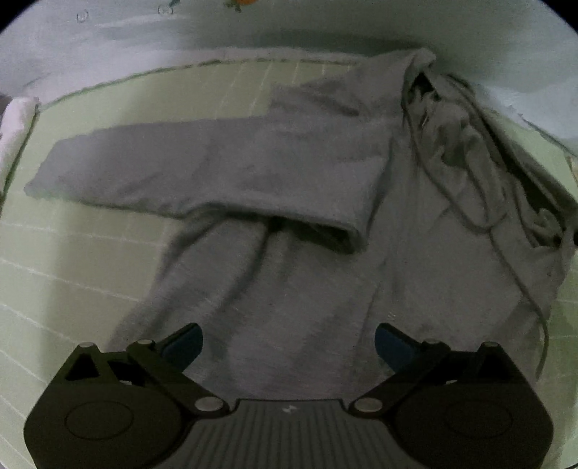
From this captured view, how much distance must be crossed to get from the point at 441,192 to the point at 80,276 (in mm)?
351

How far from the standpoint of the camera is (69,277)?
178 mm

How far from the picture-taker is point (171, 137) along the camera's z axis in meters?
0.24

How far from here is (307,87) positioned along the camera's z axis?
29.1cm

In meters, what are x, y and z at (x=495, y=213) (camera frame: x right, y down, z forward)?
(0.229, -0.044, 0.229)

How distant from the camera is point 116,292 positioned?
17.9 cm

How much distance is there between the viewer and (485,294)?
197 mm

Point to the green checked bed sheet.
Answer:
(72, 260)

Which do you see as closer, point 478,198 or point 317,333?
point 317,333

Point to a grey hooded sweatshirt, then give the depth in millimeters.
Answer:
(289, 188), 212 millimeters

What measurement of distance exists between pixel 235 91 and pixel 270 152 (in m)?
0.13

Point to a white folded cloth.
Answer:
(16, 123)

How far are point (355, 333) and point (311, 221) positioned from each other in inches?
3.41

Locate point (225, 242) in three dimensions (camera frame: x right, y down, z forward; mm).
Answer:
(-48, -8, 199)

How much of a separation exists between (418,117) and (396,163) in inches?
3.15

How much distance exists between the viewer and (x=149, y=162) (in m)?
0.23

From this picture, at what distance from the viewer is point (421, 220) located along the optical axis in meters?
0.22

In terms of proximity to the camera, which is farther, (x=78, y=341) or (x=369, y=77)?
(x=369, y=77)

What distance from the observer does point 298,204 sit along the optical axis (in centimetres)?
20.0

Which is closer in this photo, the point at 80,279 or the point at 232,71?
the point at 80,279
